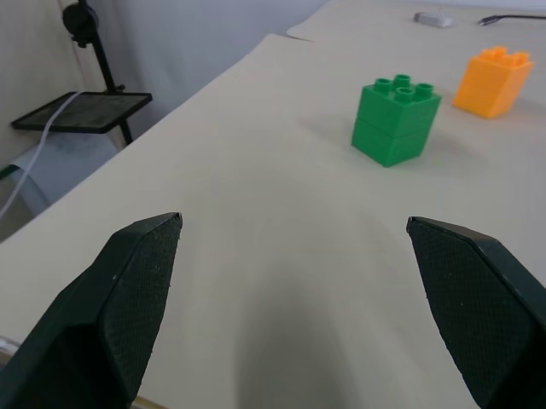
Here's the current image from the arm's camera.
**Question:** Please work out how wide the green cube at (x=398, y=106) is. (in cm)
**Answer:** 4.3 centimetres

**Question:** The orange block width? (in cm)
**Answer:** 4.1 centimetres

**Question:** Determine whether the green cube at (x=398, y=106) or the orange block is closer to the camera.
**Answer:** the green cube

